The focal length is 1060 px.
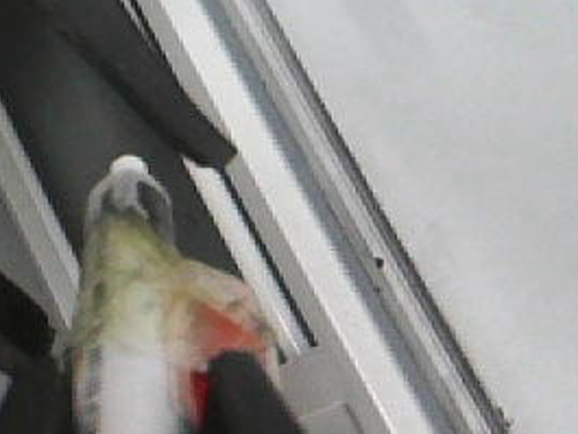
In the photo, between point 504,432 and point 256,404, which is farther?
point 504,432

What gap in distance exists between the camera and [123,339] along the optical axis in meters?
0.121

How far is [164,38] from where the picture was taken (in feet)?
1.174

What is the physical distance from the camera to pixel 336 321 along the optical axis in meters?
0.334

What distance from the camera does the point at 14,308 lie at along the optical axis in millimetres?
158

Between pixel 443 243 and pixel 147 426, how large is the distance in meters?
0.175

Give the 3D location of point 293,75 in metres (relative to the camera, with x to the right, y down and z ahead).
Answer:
(0.001, -0.040, 0.300)

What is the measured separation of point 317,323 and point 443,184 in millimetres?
96

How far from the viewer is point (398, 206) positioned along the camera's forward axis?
28.2 cm

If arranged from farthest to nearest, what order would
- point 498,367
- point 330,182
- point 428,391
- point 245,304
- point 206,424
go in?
point 428,391, point 330,182, point 498,367, point 245,304, point 206,424

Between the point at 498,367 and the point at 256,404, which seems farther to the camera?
the point at 498,367

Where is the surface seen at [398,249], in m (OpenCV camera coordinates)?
(0.029, 0.008, 0.291)

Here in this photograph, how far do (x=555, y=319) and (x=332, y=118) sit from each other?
0.082m

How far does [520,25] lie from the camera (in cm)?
21.8

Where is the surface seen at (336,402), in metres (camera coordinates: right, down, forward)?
(0.015, 0.060, 0.356)

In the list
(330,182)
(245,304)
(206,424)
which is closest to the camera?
(206,424)

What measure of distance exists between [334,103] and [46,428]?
204 mm

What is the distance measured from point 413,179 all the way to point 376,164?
0.014 meters

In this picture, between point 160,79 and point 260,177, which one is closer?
point 160,79

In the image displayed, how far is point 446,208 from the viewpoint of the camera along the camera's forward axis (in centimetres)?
26.5

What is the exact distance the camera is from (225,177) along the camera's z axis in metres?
0.387

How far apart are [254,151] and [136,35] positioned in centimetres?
19.3

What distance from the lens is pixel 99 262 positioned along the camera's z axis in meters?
0.144
